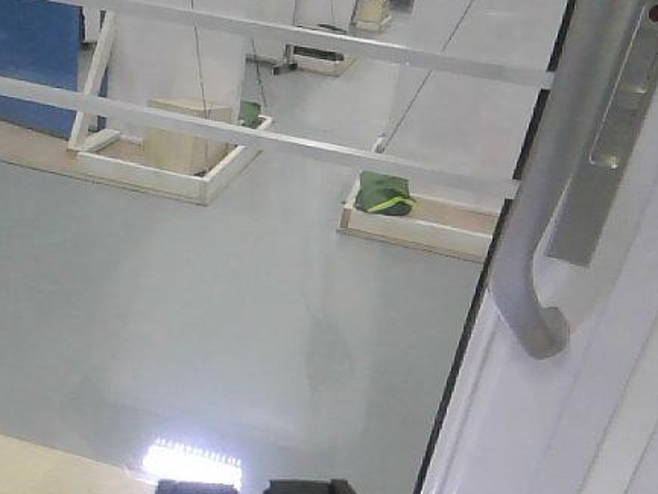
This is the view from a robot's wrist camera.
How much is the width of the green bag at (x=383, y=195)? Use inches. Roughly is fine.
1 inch
